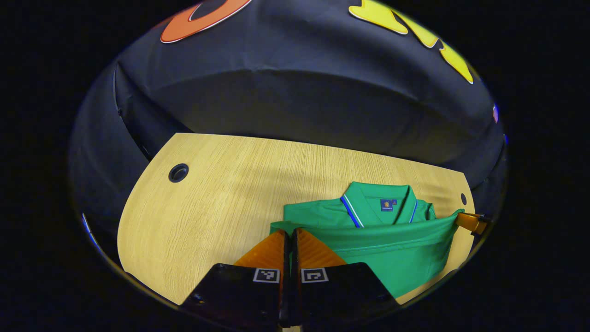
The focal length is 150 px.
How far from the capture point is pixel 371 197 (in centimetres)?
23.6

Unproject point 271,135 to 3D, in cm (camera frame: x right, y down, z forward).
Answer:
(-4.7, -8.1, 30.5)

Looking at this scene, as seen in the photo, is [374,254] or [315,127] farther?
[315,127]

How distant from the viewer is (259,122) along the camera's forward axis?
0.905ft

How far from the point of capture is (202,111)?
0.253m

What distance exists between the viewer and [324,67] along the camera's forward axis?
167mm

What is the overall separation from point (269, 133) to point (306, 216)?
0.200 m

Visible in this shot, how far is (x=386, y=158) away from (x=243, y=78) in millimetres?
365

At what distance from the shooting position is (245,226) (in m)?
0.203

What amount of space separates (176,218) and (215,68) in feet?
1.026

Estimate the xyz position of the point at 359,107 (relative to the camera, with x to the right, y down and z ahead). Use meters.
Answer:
(0.114, -0.121, 0.215)

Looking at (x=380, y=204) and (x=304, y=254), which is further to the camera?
(x=380, y=204)

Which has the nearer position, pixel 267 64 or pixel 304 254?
pixel 304 254

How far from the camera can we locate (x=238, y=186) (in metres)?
0.250

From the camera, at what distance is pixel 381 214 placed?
0.701 ft

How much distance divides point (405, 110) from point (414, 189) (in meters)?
0.197

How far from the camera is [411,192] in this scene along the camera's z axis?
0.231 metres

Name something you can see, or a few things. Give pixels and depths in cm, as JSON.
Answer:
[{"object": "worktop", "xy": [216, 207], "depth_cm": 21.9}, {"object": "green shirt", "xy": [392, 249], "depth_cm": 16.9}]
